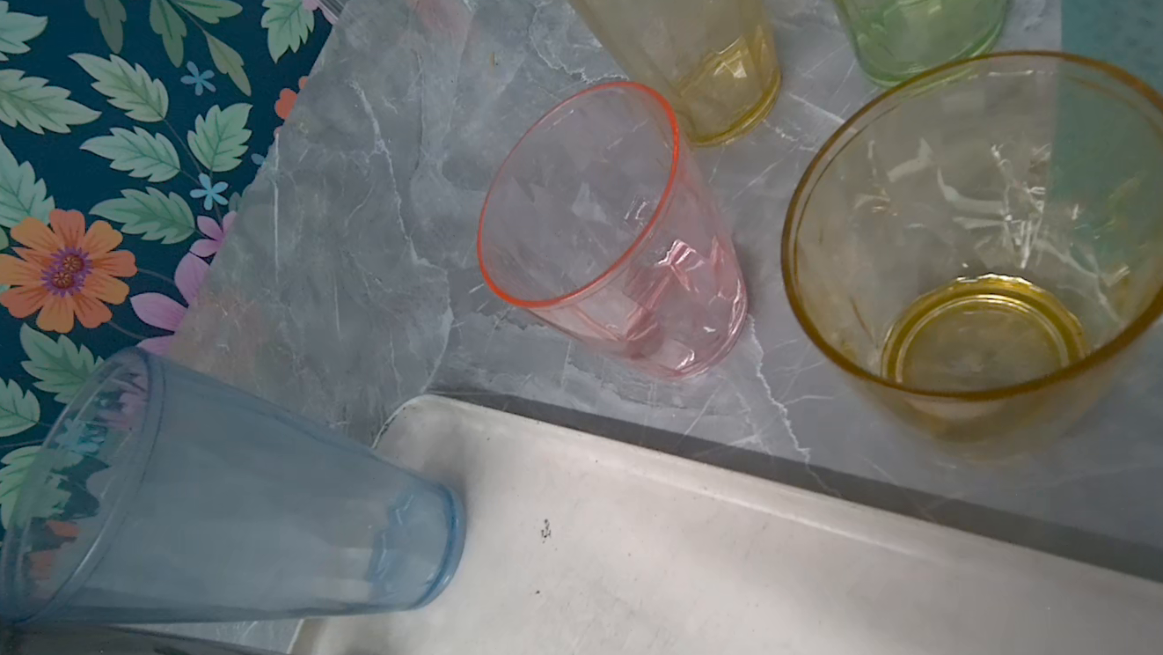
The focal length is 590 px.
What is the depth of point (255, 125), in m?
0.65
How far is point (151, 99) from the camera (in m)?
0.58
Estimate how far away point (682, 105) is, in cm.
28.1
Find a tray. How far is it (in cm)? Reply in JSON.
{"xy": [688, 642], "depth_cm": 22.0}
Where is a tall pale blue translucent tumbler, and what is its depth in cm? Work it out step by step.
Location: (201, 506)
Opposite edges: (229, 620), (233, 388)
Apparent span = √((233 − 229)² + (620 − 388)²) = 232 px
Real span ≈ 7.9 cm
Depth = focal length × real span / apparent span = 590 × 7.9 / 232 = 20.1 cm
